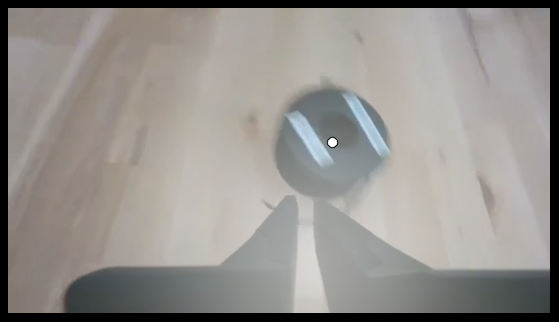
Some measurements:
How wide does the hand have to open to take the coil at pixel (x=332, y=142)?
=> About 6.2 centimeters across.
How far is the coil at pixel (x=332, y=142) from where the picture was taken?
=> I'd estimate 16.2 centimeters.
